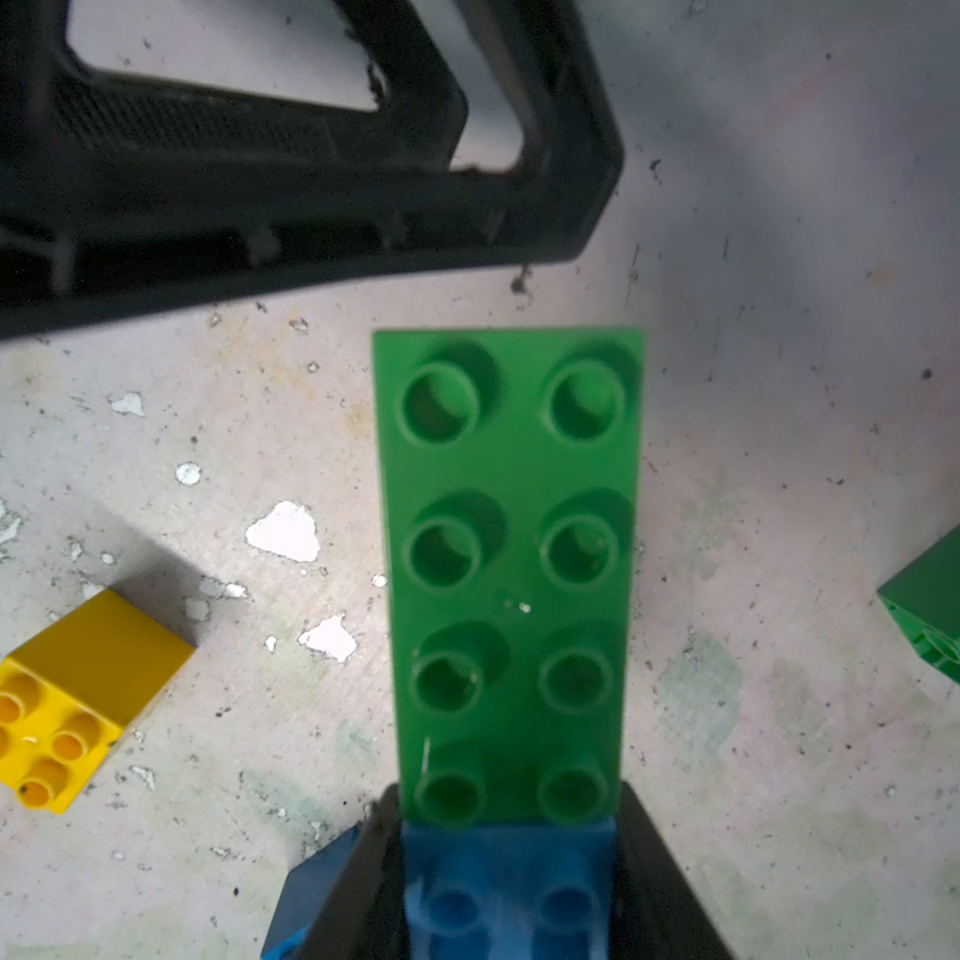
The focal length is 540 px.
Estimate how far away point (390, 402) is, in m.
0.062
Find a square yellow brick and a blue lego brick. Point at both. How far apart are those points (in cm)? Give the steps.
Square yellow brick: pixel (63, 698), depth ≈ 13.3 cm
Blue lego brick: pixel (506, 894), depth ≈ 7.8 cm
Gap across the image ≈ 10.9 cm
Depth gap = 13.3 - 7.8 = 5.5 cm
Distance = √(gap across the image² + depth gap²) = √(10.9² + 5.5²) = 12.2 cm
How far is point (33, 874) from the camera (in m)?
0.191
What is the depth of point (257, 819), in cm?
19.1
